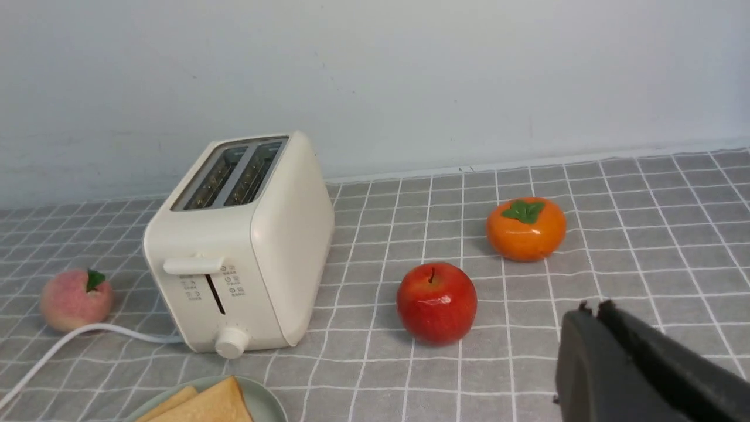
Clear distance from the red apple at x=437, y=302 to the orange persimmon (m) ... 0.10m
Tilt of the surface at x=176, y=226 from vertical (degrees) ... 80 deg
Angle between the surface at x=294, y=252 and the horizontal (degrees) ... 89 deg
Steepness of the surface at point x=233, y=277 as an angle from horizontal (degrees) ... 84 deg
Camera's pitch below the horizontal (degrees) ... 32 deg
